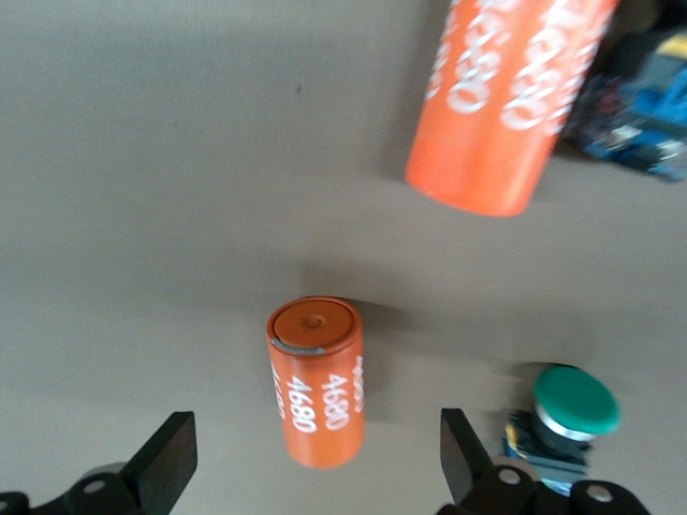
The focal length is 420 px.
> The orange cylinder, length end to end?
Options: 9.1 cm | 13.5 cm
9.1 cm
> In this image, is the orange cylinder narrower than 9 cm?
Options: No | Yes
Yes
> Kindly provide the distance between the green button at (569, 412) and the orange cylinder at (317, 380).
Options: 11.9 cm | 25.8 cm | 56.2 cm
11.9 cm
> Please report the distance between the lens and the orange cylinder.
Options: 39.5 cm | 18.8 cm
18.8 cm
